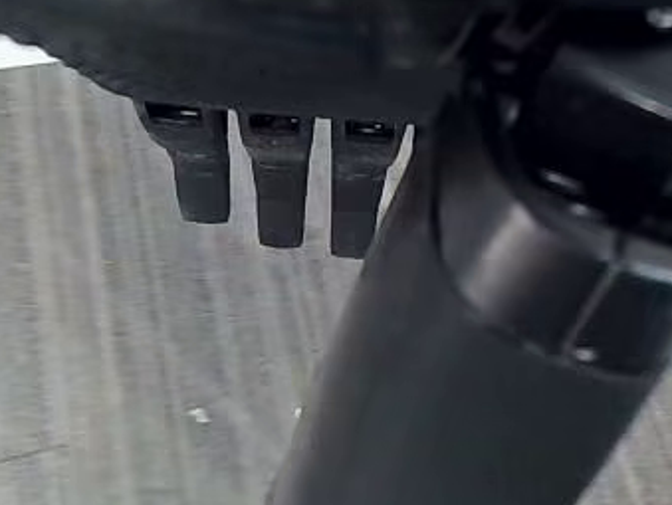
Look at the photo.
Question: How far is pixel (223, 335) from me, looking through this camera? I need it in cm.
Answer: 64.6 cm

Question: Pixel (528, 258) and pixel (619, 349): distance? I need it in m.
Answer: 0.013 m

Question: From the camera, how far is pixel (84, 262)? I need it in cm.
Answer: 66.1 cm

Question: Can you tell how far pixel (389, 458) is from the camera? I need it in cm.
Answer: 6.9 cm

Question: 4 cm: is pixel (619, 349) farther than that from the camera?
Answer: Yes

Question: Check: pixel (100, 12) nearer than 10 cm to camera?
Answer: Yes

